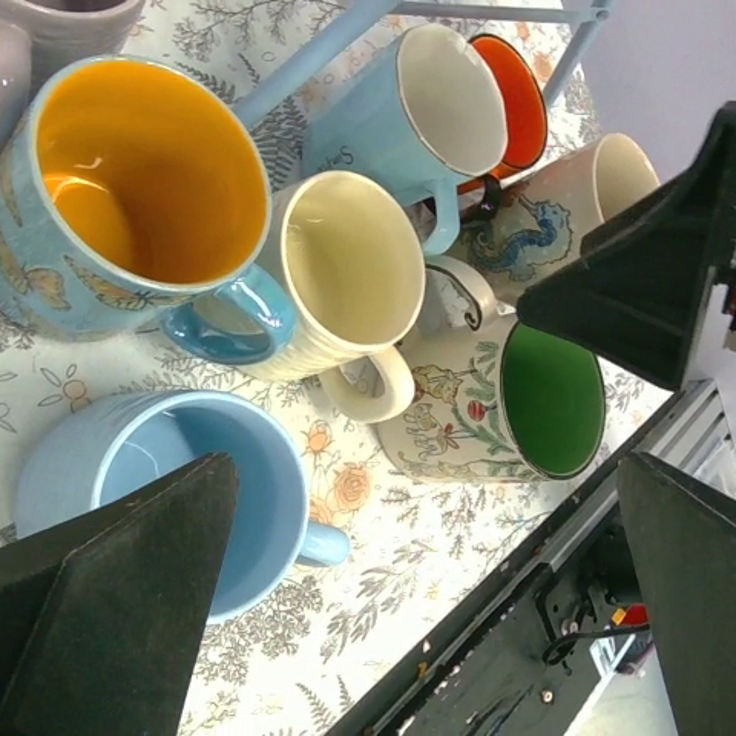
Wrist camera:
Suppose the frame gets spun around a half turn. Would the cream mug seen at (520, 244) then be to the right or left of the blue-handled mug seen at (123, 210)?
Left

To stop the blue-handled mug seen at (123, 210) from being pushed sideways into the cream mug seen at (520, 244), which side of the blue-handled mug seen at (123, 210) should a stopper go on, right or left, as the camera sees it?
Right

In a y-up frame laid over the photo, is the y component of the offset vector from the light blue mug seen at (411, 131) toward the floral mug seen at (502, 420) positive or negative?
Negative

Of the left or right border of the picture, which does the floral mug seen at (502, 420) sit away from?
Left

